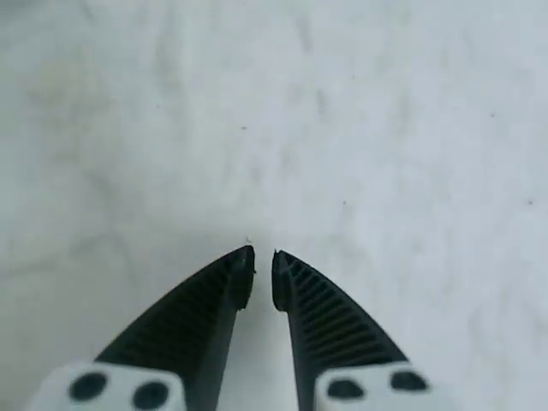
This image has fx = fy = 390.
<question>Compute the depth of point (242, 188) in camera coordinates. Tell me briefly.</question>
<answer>Depth: 14.3 cm.</answer>
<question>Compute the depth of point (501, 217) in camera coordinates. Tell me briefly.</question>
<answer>Depth: 14.2 cm.</answer>
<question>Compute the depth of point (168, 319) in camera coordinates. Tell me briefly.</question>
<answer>Depth: 9.6 cm.</answer>
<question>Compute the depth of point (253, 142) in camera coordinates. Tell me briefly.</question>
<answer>Depth: 14.6 cm.</answer>
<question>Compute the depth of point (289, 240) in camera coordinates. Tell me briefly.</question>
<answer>Depth: 14.1 cm.</answer>
